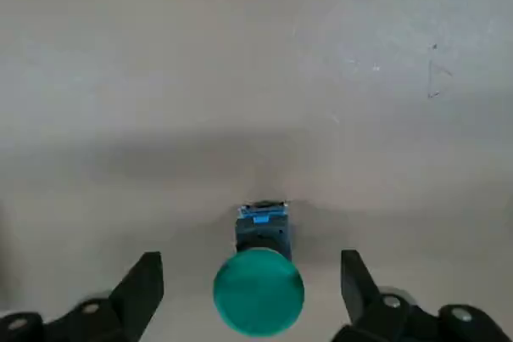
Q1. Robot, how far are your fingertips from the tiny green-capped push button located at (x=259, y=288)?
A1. 1.0 inches

